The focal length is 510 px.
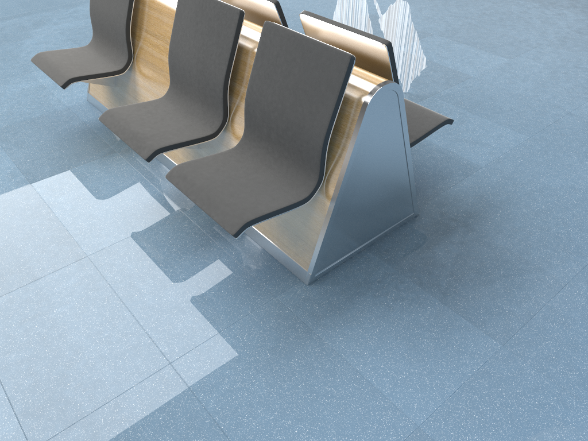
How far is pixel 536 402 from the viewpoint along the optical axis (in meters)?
1.72

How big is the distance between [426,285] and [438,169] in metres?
0.90

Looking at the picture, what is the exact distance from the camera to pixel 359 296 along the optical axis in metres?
2.09

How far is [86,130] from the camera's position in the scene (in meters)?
3.16

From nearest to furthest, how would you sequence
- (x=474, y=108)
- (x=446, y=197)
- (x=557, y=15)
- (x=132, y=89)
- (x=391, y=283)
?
(x=391, y=283) → (x=446, y=197) → (x=132, y=89) → (x=474, y=108) → (x=557, y=15)

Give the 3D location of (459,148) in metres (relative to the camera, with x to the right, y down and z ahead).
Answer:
(0.97, -0.42, 2.98)

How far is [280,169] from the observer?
210cm

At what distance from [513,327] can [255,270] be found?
1063 mm

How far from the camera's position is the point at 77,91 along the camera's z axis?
359 cm

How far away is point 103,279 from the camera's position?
217 cm

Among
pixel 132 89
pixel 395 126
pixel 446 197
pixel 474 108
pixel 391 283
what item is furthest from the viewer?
pixel 474 108

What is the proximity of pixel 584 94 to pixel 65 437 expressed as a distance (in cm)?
368

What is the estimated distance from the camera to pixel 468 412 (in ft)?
5.56

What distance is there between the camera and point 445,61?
398 cm

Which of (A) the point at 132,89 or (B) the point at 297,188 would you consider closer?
(B) the point at 297,188

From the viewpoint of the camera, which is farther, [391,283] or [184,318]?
[391,283]

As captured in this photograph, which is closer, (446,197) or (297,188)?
(297,188)

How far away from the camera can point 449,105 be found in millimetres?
3394

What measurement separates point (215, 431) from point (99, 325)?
663 mm

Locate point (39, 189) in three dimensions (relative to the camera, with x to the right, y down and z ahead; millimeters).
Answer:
(-1338, -161, 2676)

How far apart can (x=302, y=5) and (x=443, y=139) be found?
2740 millimetres

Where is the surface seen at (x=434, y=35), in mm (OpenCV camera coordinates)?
(1215, -1598, 4408)

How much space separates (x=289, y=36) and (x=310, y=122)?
13.7 inches
